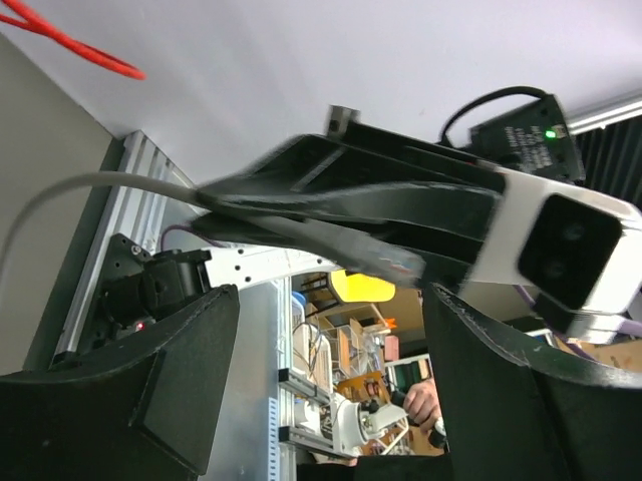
Depth difference? the point at <46, 258> vs. the point at <397, 162>. A rough figure will do. Tell me briefly. Depth-wise, the point at <46, 258> exceeds the point at <397, 162> by 267 mm.
At what distance from the camera does the point at <576, 194> appear? A rough figure will do. Tell me briefly. From the viewpoint of this photo, the point at <576, 194> is 177 mm away.
What distance separates the point at <445, 350> from the camera? A rough figure will do. Tell me briefly. The point at <445, 350> lies at roughly 115 mm from the camera.
Quick one: depth of the point at <564, 192>? A rough figure will do. Tell me briefly. The distance from the camera to the point at <564, 192> is 180 mm.
Now find how far the point at <576, 194> is from the point at <445, 350>. A rough figure will do. Tell me briefly. The point at <445, 350> and the point at <576, 194> are 113 mm apart.
Please compute the straight-line distance between the point at <397, 162> and the point at <564, 192>. A rough figure will do. Tell me briefly. The 3D distance between the point at <397, 162> and the point at <564, 192> comes to 78 mm.
